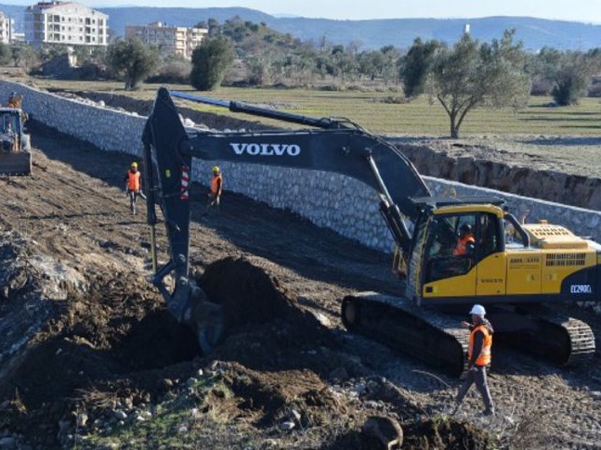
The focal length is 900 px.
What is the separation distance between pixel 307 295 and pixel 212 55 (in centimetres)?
5196

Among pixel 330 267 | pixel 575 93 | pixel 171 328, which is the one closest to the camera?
pixel 171 328

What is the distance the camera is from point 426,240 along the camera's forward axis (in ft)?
42.0

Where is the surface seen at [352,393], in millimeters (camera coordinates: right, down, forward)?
(660, 2147, 11447)

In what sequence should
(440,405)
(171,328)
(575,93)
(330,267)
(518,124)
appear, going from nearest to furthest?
1. (440,405)
2. (171,328)
3. (330,267)
4. (518,124)
5. (575,93)

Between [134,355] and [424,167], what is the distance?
56.6ft

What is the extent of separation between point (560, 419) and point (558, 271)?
8.79 ft

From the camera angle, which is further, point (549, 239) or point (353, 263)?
point (353, 263)

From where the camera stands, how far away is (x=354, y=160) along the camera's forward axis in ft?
44.7

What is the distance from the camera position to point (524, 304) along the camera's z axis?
13.6 meters

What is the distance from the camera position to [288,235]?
22.5 meters

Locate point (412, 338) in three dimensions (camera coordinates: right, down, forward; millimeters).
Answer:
(1648, 1663, 13243)

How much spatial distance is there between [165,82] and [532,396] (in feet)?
227

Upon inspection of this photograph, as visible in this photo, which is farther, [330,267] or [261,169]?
[261,169]

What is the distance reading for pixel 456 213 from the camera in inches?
502

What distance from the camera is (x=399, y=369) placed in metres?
12.9

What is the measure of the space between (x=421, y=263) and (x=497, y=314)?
59.8 inches

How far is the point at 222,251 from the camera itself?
20434 millimetres

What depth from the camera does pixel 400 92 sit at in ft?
247

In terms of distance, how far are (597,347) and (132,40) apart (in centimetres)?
5925

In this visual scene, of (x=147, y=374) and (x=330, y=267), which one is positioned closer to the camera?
(x=147, y=374)

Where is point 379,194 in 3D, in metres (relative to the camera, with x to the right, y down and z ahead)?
(1.20, -0.47, 13.75)

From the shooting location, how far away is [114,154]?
118 feet
